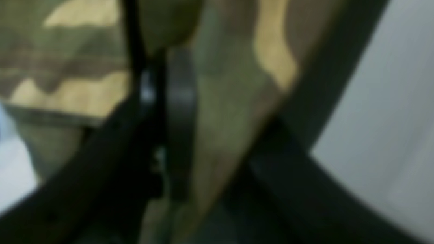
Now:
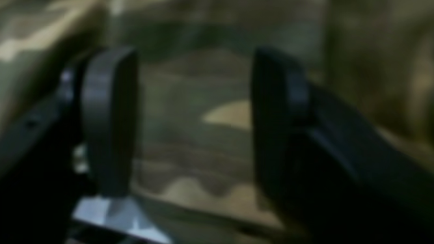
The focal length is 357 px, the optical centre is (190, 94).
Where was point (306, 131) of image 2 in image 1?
on the gripper
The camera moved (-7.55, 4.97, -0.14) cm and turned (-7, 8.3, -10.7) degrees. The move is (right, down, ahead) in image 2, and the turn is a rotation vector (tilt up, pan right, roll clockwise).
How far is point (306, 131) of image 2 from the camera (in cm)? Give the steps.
Match in image 1: it moves with the camera, so can't triangulate
Estimated depth ≈ 7.8 cm
